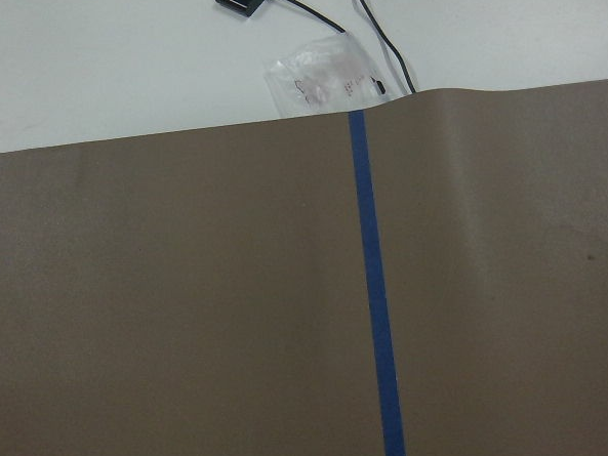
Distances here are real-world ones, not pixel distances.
Question: How much is the distance from pixel (63, 23) to pixel (108, 196)? Round it.
Answer: 33 cm.

Question: Between pixel (99, 239) and pixel (532, 65), what's the distance? Round it.
Answer: 40 cm.

Question: Say the depth of pixel (63, 23). Round it.
Answer: 53 cm.

Question: Which has more distance from the camera: pixel (108, 196) or pixel (532, 65)?
Answer: Pixel (532, 65).

Question: How far does pixel (163, 178) lie from the point of view of this shot? Round it.
Answer: 32 cm.

Question: what depth is pixel (99, 239) at
Round it.
Answer: 31 cm.

Question: Give the depth of pixel (36, 91) relative to the camera. Round it.
Answer: 50 cm.

Question: I'd like to know the distance between pixel (163, 178) and pixel (36, 91). Round it.
Answer: 28 cm.

